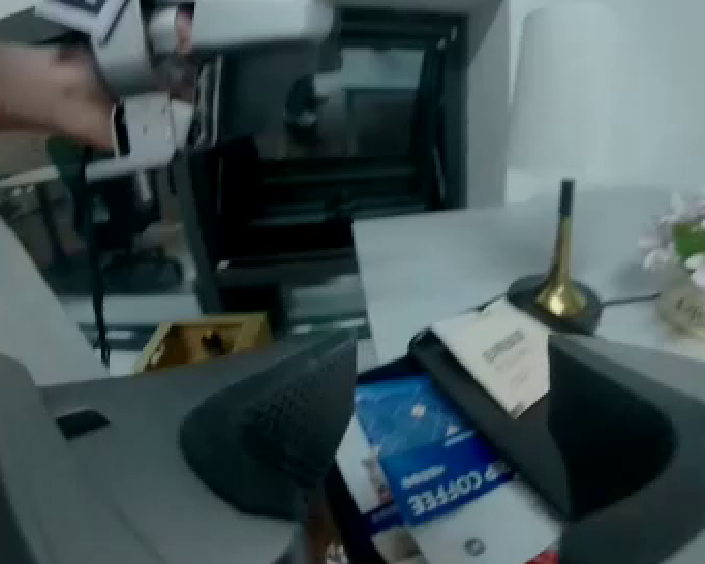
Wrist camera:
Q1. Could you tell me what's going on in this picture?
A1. A gripper's dark jaws hover over a dark container of packets beside a white table with a lamp and flowers, while a hand and another pale device appear at the upper left.

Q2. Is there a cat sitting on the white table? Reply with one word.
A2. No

Q3. For my depth test, please say which of the spot at pixel [441, 259] and the spot at pixel [457, 364] is the farther object. Reply in plain English.
A3. Looks like the spot at pixel [441, 259].

Q4. More than 30 cm between the camera and the point seen at [431, 457]?
A4. Nope

Q5. What's the camera's distance to the spot at pixel [296, 298]? Reply in plain English.
A5. The spot at pixel [296, 298] sits about 136.3 cm away.

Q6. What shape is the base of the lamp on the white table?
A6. The lamp's base is round, like a flat disc.

Q7. What distance separates the spot at pixel [668, 325] from the camera? Reply in plain English.
A7. Somewhere near 28.1 cm.

